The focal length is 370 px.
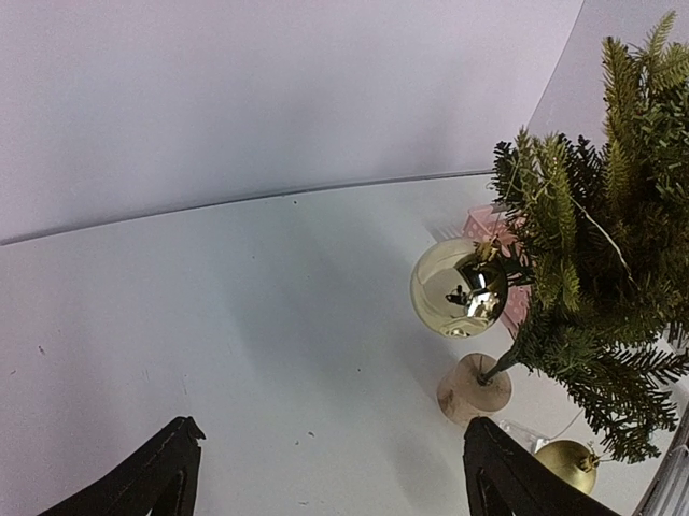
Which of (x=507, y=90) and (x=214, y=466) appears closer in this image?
(x=214, y=466)

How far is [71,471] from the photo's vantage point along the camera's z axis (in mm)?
241

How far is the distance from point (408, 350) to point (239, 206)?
328mm

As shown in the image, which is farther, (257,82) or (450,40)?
(450,40)

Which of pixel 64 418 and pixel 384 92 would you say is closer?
pixel 64 418

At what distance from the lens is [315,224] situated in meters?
0.560

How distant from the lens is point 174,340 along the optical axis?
0.375m

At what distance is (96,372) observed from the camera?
0.320m

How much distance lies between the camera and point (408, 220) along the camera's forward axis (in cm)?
61.9

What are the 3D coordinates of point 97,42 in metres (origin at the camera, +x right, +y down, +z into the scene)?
(-0.272, -0.241, 0.312)

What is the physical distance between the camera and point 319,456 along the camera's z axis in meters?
0.320

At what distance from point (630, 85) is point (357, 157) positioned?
532mm

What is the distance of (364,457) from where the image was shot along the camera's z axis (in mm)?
328

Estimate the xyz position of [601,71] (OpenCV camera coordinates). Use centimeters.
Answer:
(60.6, -41.1, 61.1)

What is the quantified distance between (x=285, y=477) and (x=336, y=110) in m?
0.508

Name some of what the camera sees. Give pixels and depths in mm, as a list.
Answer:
- gold bauble [459,288]: 190 mm
- tree [603,247]: 161 mm

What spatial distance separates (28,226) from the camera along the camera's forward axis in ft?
1.346

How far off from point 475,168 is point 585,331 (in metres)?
0.757
